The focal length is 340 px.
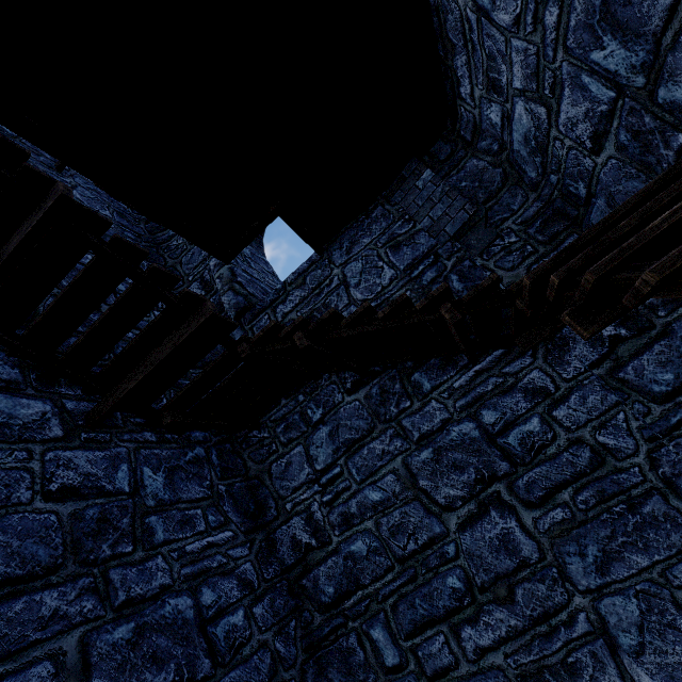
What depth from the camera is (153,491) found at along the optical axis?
4.07 m

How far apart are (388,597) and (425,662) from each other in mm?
693

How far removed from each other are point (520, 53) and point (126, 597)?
6.37m

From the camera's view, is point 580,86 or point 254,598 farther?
point 254,598

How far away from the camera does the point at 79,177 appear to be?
749 centimetres

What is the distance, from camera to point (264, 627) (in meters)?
4.07

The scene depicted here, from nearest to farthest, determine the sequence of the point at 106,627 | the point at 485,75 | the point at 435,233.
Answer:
1. the point at 106,627
2. the point at 485,75
3. the point at 435,233

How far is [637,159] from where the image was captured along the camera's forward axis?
302 centimetres

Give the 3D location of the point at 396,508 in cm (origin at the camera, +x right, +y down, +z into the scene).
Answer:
(72, 215, 437)

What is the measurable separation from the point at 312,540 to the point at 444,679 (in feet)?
6.72

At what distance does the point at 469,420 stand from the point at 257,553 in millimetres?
3375

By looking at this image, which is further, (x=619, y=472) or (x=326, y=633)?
(x=326, y=633)

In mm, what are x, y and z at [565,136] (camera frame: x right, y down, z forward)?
(2342, -2131, 3561)

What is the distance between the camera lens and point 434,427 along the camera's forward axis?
14.5ft

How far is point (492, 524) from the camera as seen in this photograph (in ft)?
12.7

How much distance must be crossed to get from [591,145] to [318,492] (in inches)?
204

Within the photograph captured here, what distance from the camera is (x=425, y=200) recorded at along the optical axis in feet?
17.3

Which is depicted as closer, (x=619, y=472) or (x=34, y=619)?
(x=34, y=619)

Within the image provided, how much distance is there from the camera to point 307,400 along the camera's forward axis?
5355 mm

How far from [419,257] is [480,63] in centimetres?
232

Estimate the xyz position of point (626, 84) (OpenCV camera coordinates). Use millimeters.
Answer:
(2217, -1993, 2652)

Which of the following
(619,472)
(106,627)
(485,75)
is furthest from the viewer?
(485,75)

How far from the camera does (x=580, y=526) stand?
11.6ft
